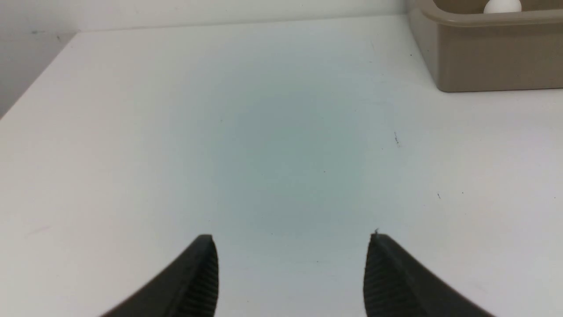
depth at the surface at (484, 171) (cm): 33.2
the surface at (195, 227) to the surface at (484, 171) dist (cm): 24.0
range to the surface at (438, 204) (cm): 31.0
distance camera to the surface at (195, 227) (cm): 30.4
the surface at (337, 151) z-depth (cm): 35.9
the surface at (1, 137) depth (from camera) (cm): 39.9
